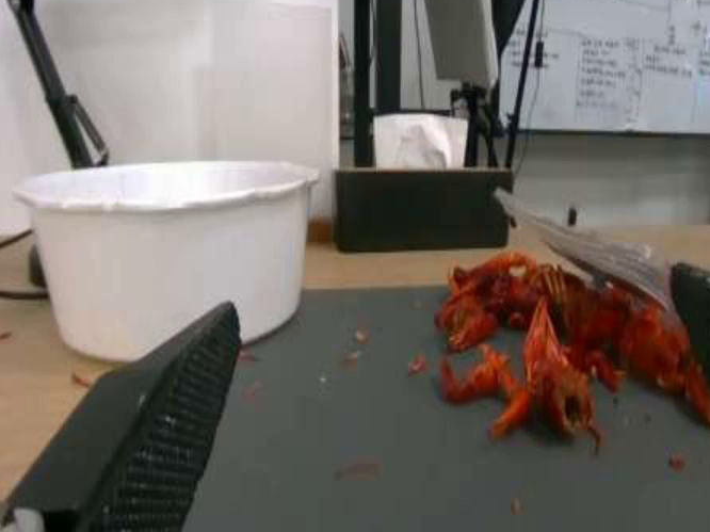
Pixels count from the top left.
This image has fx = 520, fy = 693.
The camera sees the spot at [615, 483] at a depth of 249 millimeters.
The picture puts the spot at [230, 531] at a depth of 234 millimeters.
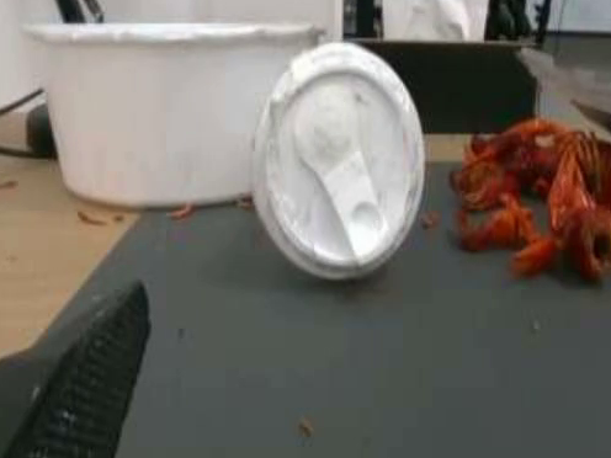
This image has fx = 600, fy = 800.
The camera sees the spot at [211, 304] at a depth of 287 millimeters.
The picture puts the spot at [432, 184] at a depth of 472 millimeters.
